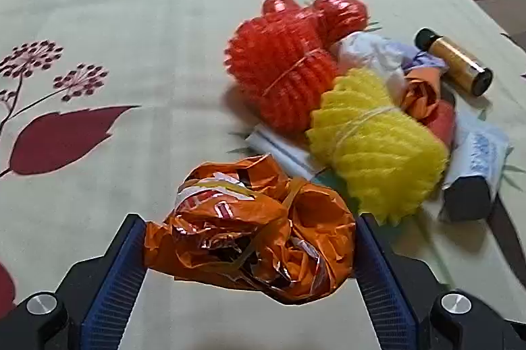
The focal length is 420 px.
Question: will need to grip the orange wrapper seen at x=244, y=227, how wide is it
Answer: Something like 1.9 in.

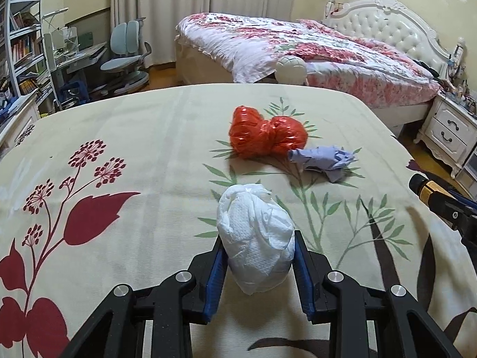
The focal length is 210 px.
Question: will need to grip the white tissue wad seen at x=255, y=228, how wide is it
Answer: Something like 1.3 in.

